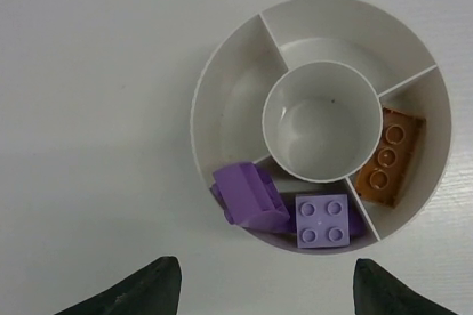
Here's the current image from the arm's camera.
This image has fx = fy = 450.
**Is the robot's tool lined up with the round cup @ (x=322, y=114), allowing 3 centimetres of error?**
no

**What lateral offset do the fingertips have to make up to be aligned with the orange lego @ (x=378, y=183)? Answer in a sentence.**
The side offset from the fingertips to the orange lego @ (x=378, y=183) works out to 7.2 centimetres right.

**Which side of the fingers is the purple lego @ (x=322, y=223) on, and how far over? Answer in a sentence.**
To line the gripper up with the purple lego @ (x=322, y=223), it needs to move 3.0 centimetres right.

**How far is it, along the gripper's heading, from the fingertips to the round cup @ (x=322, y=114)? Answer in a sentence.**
Only counting the approach direction, the round cup @ (x=322, y=114) is forward of the fingertip plane by 17.3 centimetres.

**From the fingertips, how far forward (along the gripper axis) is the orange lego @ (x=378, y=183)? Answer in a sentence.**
Moving straight along its axis, the tool tip reaches the level of the orange lego @ (x=378, y=183) after 12.8 centimetres.

